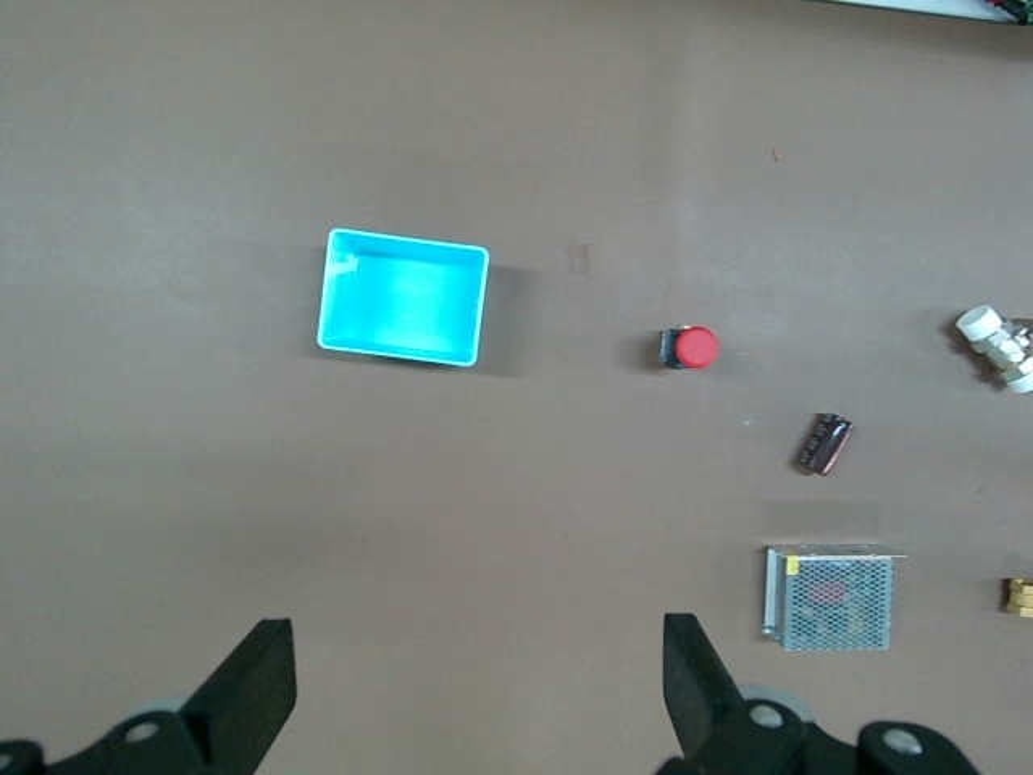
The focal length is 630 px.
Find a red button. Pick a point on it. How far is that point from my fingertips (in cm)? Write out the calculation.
Where the fingertips would meet: at (482, 631), depth ≈ 16.4 cm
Red button: at (693, 346), depth ≈ 56.8 cm
Forward = object depth − fingertip depth = 56.8 − 16.4 = 40.4 cm
Right of the fingertips ≈ 16.6 cm
Down from the fingertips ≈ -10.6 cm
Distance = √(forward² + right² + down²) = √(40.4² + 16.6² + (-10.6)²) = 44.9 cm
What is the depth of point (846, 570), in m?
0.64
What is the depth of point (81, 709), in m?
0.65
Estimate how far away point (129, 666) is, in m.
0.65
